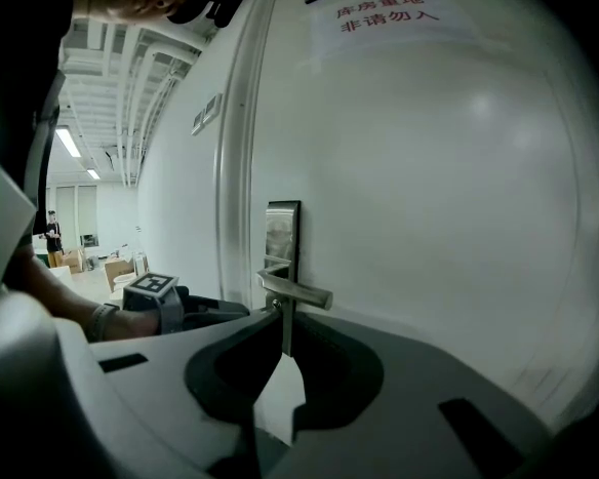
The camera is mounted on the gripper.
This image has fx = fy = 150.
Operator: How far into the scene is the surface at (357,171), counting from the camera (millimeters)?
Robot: About 192 millimeters.
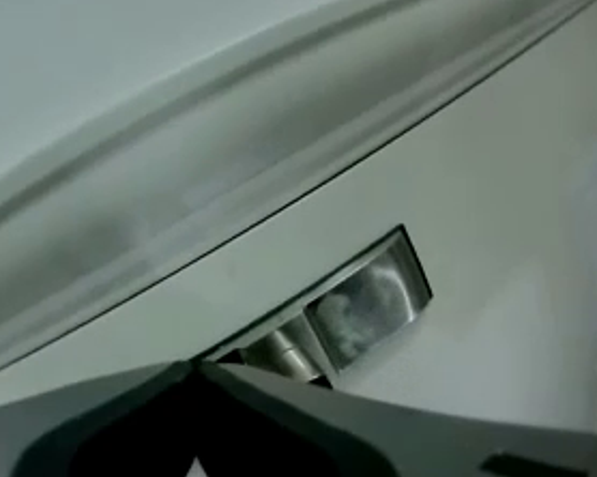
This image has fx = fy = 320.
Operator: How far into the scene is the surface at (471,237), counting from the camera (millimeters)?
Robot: About 300 millimeters.
